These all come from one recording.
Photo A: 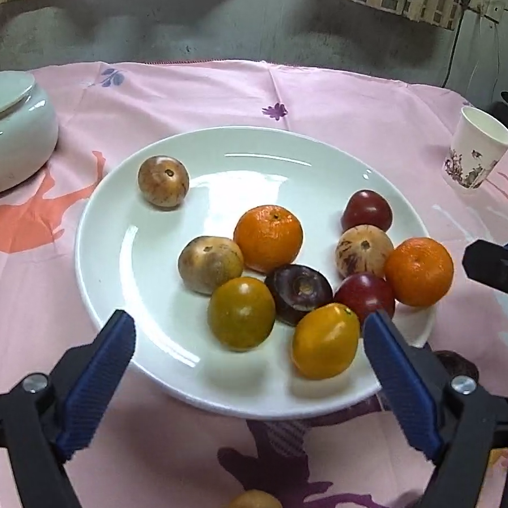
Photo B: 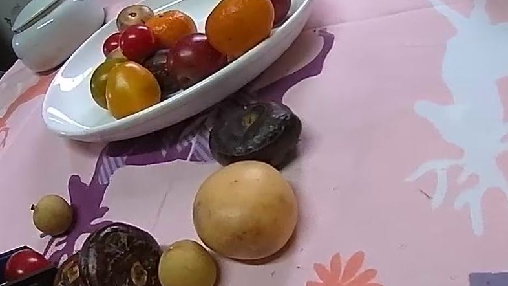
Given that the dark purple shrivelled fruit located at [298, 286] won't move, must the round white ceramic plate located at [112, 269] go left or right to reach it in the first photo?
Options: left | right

right

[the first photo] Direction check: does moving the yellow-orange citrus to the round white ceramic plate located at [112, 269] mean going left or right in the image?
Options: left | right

left

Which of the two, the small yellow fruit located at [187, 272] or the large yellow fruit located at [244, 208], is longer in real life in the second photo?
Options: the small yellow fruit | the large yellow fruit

the large yellow fruit

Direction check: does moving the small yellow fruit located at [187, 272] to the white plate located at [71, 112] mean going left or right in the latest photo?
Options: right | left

left

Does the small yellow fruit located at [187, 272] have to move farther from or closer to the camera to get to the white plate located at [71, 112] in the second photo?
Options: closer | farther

farther

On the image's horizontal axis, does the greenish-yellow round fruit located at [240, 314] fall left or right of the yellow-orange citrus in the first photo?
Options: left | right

left

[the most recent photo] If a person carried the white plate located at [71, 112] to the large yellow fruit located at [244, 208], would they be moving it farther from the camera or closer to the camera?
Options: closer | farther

closer

